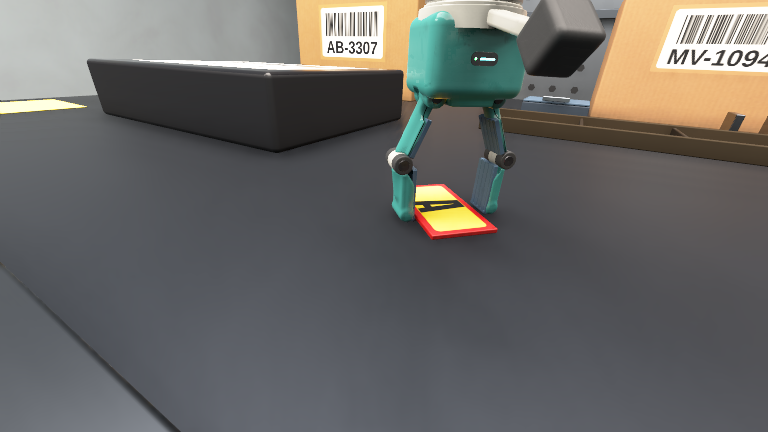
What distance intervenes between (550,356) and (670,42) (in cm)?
91.2

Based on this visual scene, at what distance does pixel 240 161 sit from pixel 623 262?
391 millimetres

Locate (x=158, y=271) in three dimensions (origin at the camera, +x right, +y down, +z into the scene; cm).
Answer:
(-13.4, 3.3, 18.8)

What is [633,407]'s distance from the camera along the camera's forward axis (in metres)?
0.123

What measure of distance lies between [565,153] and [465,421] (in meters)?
0.470

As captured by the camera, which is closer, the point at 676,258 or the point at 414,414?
the point at 414,414

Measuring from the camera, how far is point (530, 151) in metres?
0.483

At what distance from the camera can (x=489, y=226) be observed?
0.811 ft

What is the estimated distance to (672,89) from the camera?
0.731 metres

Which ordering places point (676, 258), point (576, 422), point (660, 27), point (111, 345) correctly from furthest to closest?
point (660, 27) → point (676, 258) → point (111, 345) → point (576, 422)

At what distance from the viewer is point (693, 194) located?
13.37 inches

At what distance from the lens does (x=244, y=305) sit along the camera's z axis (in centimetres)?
16.6

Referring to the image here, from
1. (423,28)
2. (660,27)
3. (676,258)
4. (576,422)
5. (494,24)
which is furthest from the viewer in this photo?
(660,27)

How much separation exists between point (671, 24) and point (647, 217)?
70.8 cm

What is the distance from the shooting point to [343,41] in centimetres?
104.0

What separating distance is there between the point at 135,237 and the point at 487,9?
27.1 cm

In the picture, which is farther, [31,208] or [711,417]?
[31,208]

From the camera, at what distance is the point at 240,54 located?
226.1 cm

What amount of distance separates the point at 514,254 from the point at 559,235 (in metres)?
0.055

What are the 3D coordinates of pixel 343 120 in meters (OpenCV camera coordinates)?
(-0.066, -0.156, 0.518)

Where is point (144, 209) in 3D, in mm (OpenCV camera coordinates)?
(-197, -5, 261)

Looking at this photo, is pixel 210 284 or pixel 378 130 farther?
pixel 378 130

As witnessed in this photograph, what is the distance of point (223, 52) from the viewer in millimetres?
2153
